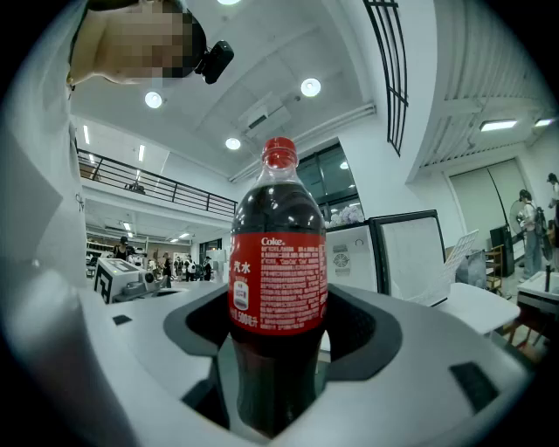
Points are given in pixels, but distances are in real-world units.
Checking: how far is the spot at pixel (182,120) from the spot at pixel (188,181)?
1.83 m
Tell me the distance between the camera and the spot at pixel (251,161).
4.26 m
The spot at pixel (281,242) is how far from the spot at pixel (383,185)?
3.31 m
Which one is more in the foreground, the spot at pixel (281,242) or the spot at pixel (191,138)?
The spot at pixel (281,242)
